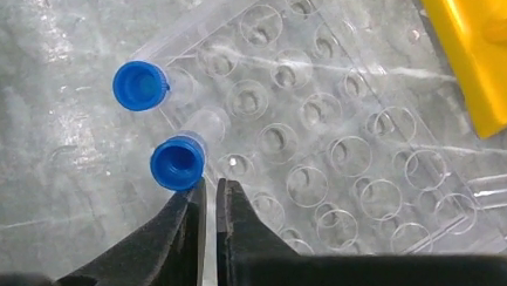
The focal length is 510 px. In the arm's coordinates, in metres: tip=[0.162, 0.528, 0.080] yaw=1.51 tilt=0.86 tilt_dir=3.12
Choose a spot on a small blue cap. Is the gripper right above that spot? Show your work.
Small blue cap: at (141, 86)
Spot straight below the gripper: (225, 170)
Offset right in the image: about -0.018 m
Offset up in the image: about 0.030 m
Image right, in the arm's axes = (cos(yaw), sin(yaw)) = (cos(1.51), sin(1.51)) = (0.061, 0.998)
Image up, in the arm's axes = (-sin(yaw), cos(yaw)) = (-0.998, 0.061)
Move = offset right * image right + offset up * image up = -0.018 * (0.061, 0.998) + 0.030 * (-0.998, 0.061) = (-0.031, -0.016) m
New position = tip + move = (0.162, 0.528) + (-0.031, -0.016) = (0.131, 0.512) m
Length of the move = sqrt((-0.031)^2 + (-0.016)^2) = 0.035 m
Lined up (within 0.02 m)? 0.035 >= 0.02, so no
